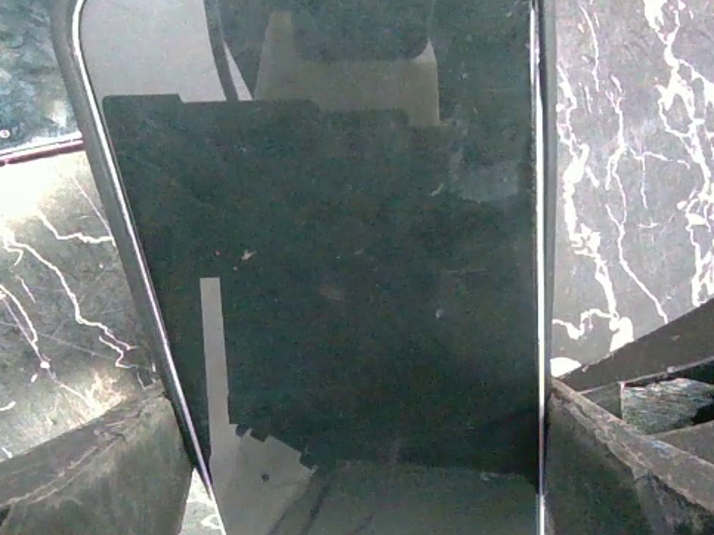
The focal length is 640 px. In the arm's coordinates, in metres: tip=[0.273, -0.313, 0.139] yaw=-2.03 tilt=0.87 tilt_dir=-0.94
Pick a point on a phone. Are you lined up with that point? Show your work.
Phone: pixel (311, 90)
Spot straight below the gripper: (222, 322)
Error right in the picture: about -0.029 m, after correcting for the viewing angle (in raw pixels, the point is right of the landing spot)
Error up in the picture: about 0.058 m
Picture right, in the arm's axes = (cos(yaw), sin(yaw)) = (cos(-2.03), sin(-2.03)) = (-0.443, -0.896)
Picture up, in the arm's axes = (-sin(yaw), cos(yaw)) = (0.896, -0.443)
Move = error right * picture right + error up * picture up = -0.029 * (-0.443, -0.896) + 0.058 * (0.896, -0.443) = (0.065, 0.000) m
Target = tip + move = (0.273, -0.313) + (0.065, 0.000) = (0.338, -0.313) m
Length of the move = sqrt(0.065^2 + 0.000^2) = 0.065 m
Lined up (within 0.02 m)? 0.065 >= 0.02, so no
